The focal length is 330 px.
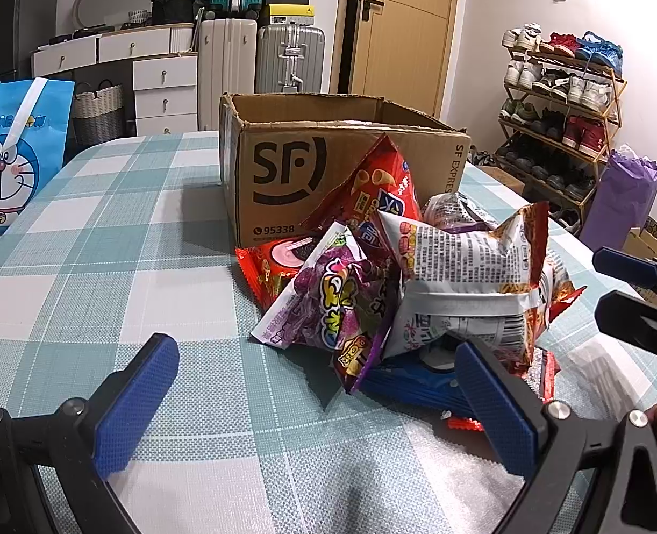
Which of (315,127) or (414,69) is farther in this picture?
(414,69)

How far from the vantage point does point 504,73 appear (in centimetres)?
205.7

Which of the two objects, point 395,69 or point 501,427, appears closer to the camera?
point 501,427

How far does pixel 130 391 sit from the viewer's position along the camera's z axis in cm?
7.0

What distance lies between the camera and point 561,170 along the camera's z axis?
1706mm

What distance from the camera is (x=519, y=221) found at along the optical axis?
0.174 meters

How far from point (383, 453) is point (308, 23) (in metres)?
2.369

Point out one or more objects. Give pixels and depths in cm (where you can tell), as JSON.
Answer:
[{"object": "purple bag", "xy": [327, 303], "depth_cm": 21.6}, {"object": "white noodle-snack bag", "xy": [464, 282], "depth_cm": 18.0}, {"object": "shoe rack", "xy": [558, 121], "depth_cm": 161.6}, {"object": "open SF cardboard box", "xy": [327, 163], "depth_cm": 30.2}, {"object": "blue Doraemon bag", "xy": [4, 151]}]

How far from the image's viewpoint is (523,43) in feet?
4.981

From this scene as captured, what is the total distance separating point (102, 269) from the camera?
288mm

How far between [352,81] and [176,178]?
238.2 centimetres

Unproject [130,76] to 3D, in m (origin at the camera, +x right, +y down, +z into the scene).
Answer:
(-1.361, -1.291, 1.706)

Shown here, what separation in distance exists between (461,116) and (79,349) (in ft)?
10.499

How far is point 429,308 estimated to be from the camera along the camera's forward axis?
0.612ft

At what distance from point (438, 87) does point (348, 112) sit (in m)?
2.808

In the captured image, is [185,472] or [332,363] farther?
[332,363]

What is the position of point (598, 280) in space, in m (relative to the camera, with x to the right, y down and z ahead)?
(0.399, 0.030, 0.370)

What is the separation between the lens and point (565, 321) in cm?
29.9
